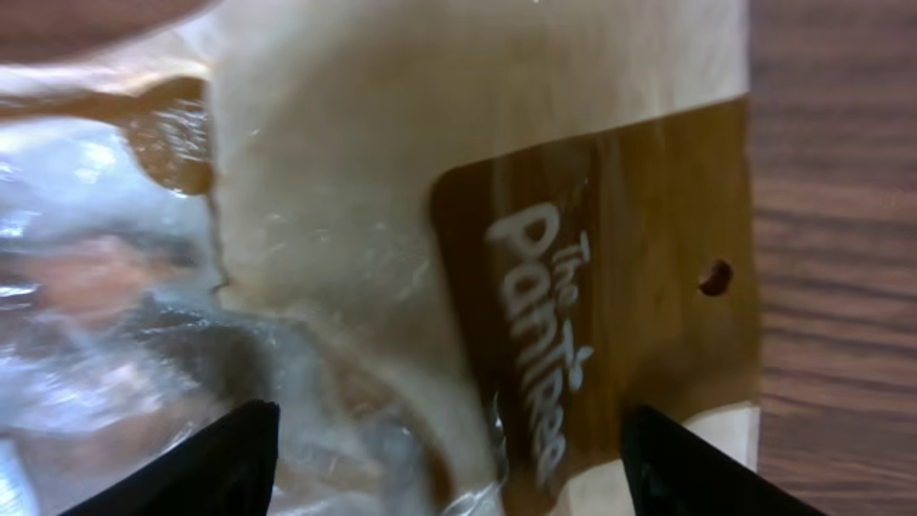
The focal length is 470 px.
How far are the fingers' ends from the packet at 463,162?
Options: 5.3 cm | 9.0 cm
5.3 cm
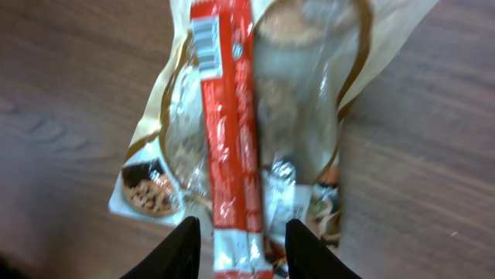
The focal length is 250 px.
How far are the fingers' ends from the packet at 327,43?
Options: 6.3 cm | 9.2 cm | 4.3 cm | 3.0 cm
9.2 cm
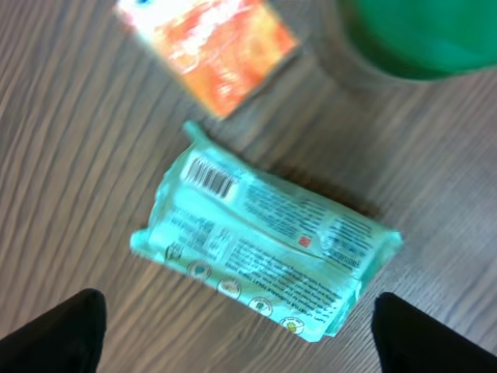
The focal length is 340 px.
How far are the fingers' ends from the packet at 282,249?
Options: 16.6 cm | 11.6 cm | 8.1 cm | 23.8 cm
8.1 cm
